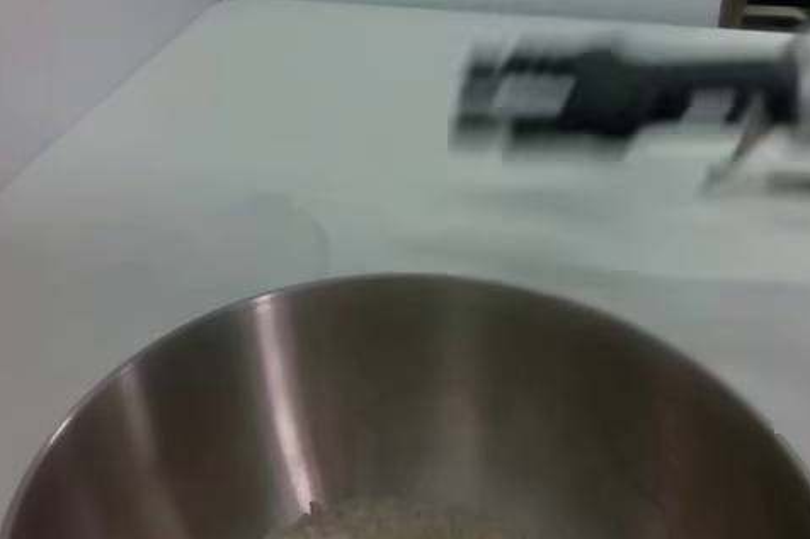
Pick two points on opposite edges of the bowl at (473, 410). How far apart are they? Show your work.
True span ≈ 20.9 cm
Edges: (55, 435), (776, 435)
Span in the image = 776 − 55 = 721 px
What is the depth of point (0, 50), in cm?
60.5
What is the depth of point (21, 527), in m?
0.275
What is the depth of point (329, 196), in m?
0.595
